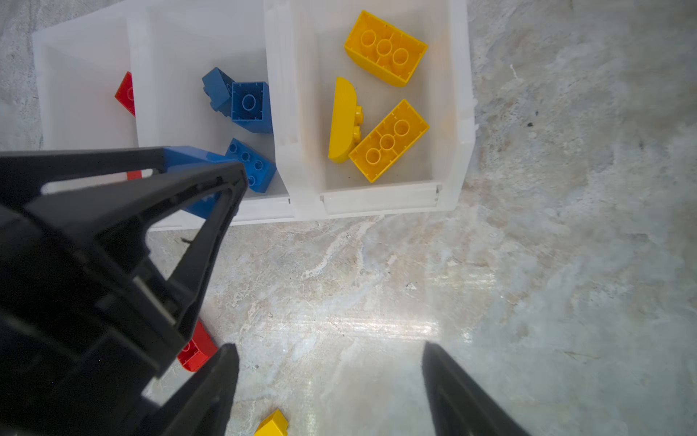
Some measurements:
### What distance separates the point at (242, 406) from the camera in metres? Just the number.
0.284

### camera to the point at (177, 56) distance pls
Measure in metres. Just the number.
0.223

### Tell me the distance between the point at (351, 233) and the point at (104, 157). Measure in metres. Just the number.
0.187

